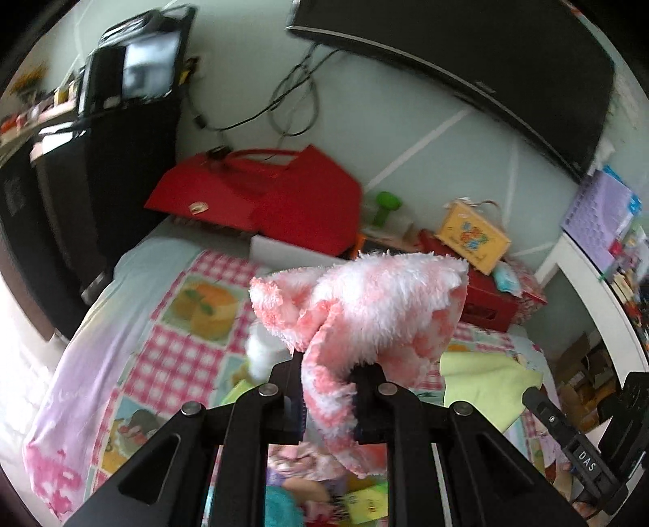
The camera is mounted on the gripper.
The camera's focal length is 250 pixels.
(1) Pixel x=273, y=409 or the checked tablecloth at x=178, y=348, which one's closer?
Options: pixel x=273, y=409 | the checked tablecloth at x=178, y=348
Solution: pixel x=273, y=409
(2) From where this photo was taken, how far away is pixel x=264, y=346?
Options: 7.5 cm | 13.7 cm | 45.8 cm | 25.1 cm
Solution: 25.1 cm
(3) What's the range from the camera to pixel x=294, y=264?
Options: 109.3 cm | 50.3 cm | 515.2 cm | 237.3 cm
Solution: 50.3 cm
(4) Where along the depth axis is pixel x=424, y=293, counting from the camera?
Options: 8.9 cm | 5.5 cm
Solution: 8.9 cm
